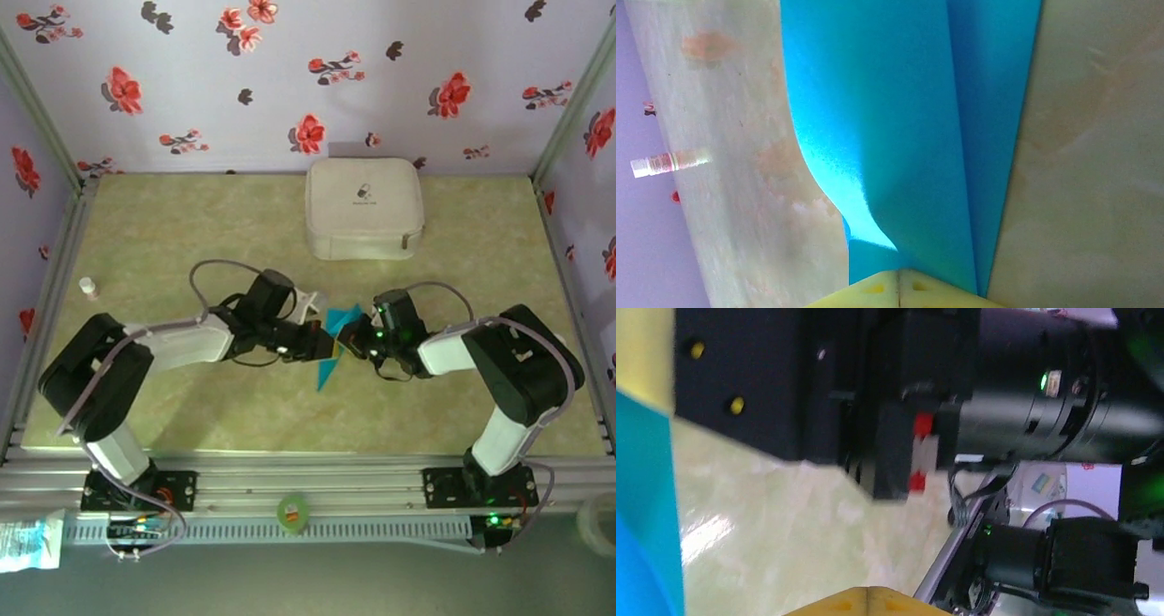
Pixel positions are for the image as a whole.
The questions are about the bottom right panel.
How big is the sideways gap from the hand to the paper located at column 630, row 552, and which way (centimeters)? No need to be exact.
8 centimeters left
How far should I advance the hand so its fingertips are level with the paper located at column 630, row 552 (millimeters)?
25 millimeters
